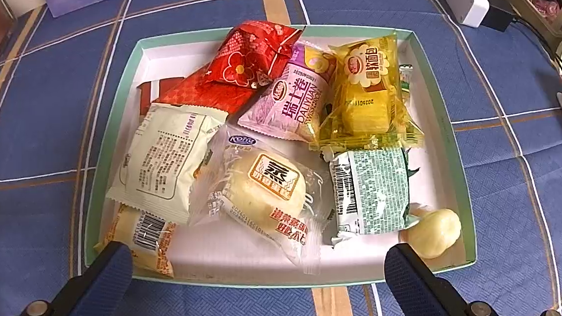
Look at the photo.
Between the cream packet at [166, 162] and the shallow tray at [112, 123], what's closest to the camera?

the cream packet

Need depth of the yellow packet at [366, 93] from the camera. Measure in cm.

approximately 18.8 centimeters

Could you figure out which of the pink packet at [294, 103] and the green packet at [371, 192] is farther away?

the pink packet

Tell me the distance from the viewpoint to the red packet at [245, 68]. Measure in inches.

approximately 9.8 inches

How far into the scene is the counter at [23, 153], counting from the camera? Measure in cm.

approximately 28.3 centimeters

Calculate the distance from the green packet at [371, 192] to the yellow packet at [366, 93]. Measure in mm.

approximately 65 millimeters

